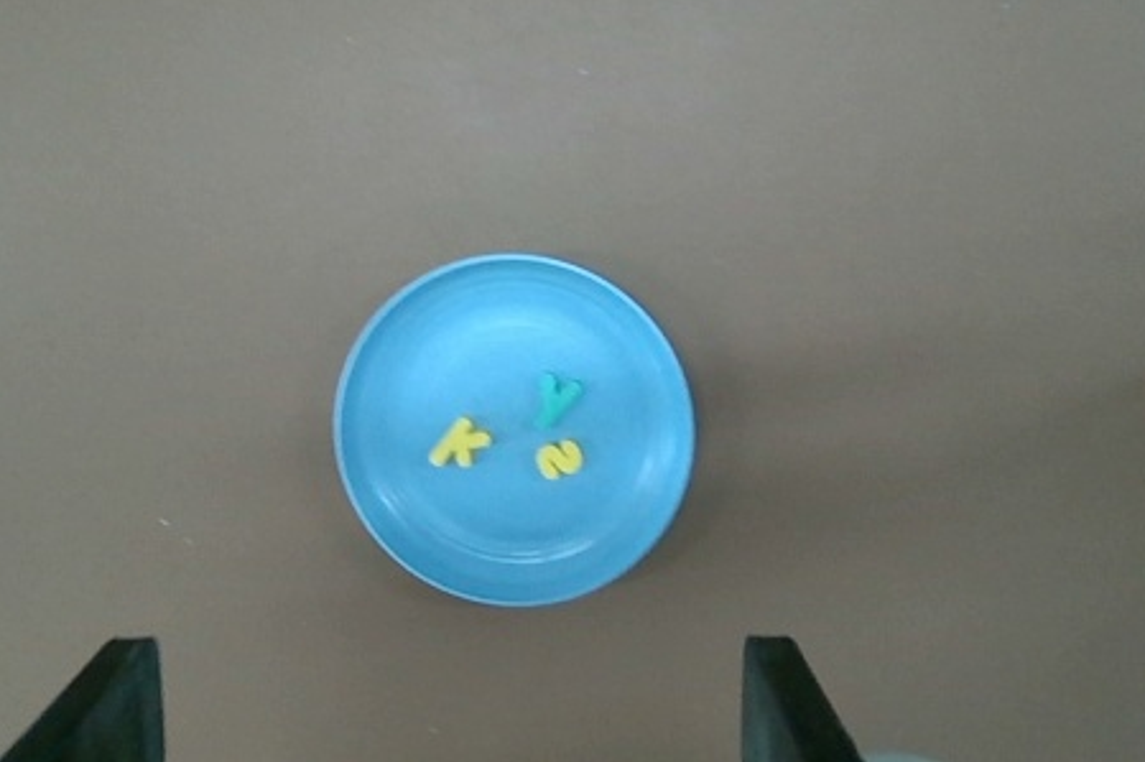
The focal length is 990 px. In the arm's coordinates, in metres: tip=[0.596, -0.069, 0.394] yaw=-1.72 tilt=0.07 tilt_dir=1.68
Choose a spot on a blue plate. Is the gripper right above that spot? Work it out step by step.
Blue plate: at (467, 340)
Spot straight below the gripper: (551, 322)
Offset right in the image ≈ -0.047 m
Offset up in the image ≈ -0.010 m
Image right, in the arm's axes = (cos(yaw), sin(yaw)) = (cos(-1.72), sin(-1.72)) = (-0.149, -0.989)
Image up, in the arm's axes = (-sin(yaw), cos(yaw)) = (0.989, -0.149)
Move = offset right * image right + offset up * image up = -0.047 * (-0.149, -0.989) + (-0.010) * (0.989, -0.149) = (-0.003, 0.048) m
New position = tip + move = (0.596, -0.069) + (-0.003, 0.048) = (0.593, -0.021) m
Distance to move = sqrt((-0.003)^2 + 0.048^2) = 0.048 m
Lined up (within 0.02 m)? 0.048 >= 0.02, so no
